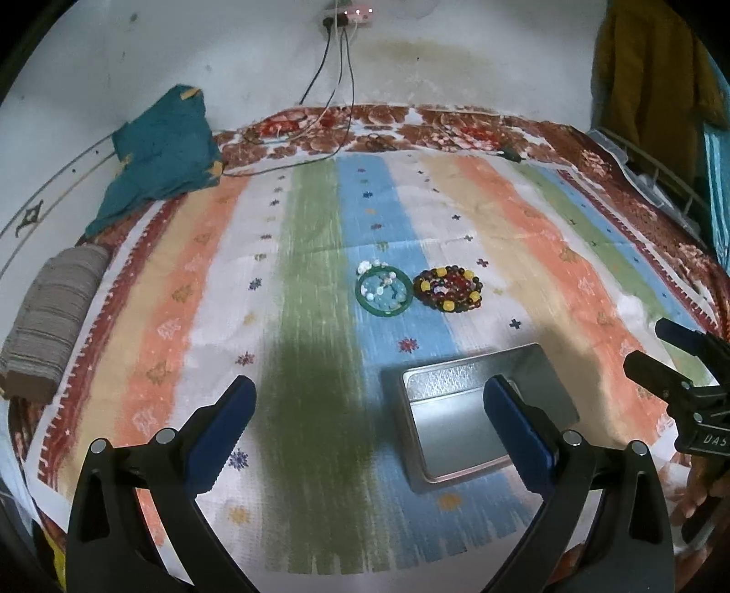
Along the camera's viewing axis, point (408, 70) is 75.3 cm out.
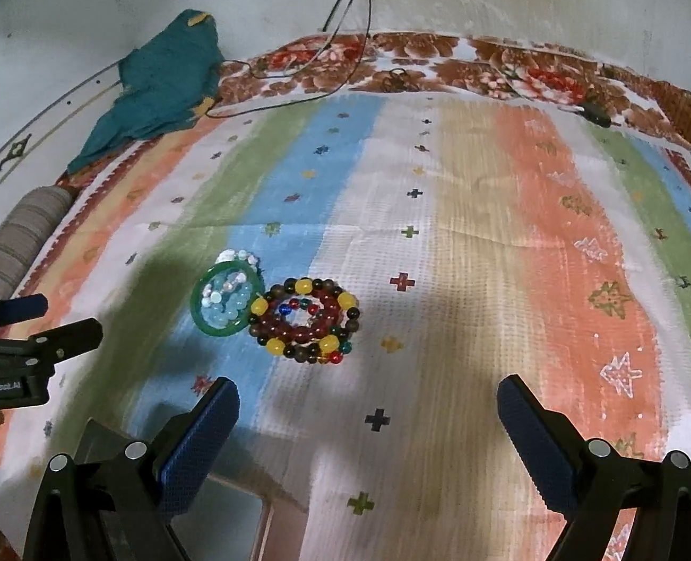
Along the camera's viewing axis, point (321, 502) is 16.8 cm out.
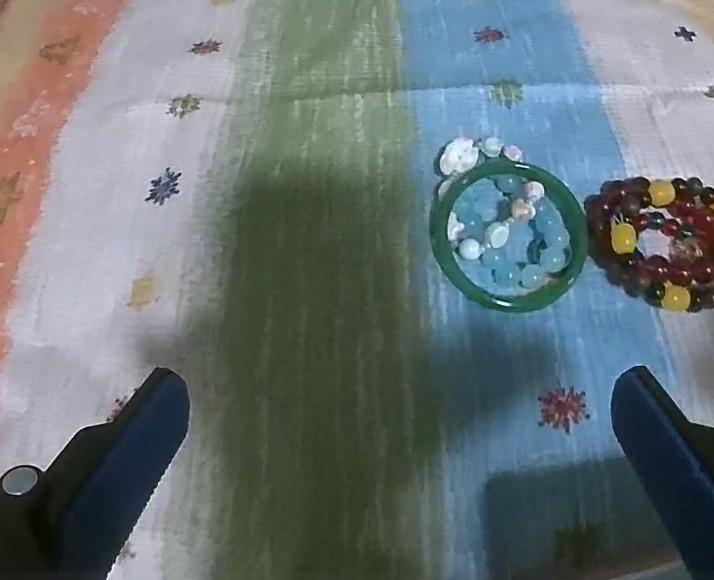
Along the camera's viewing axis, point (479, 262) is 23.6 cm out.
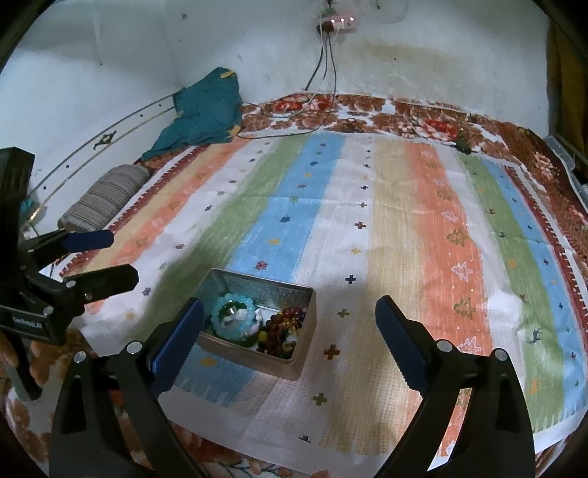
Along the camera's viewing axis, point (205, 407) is 19.0 cm out.
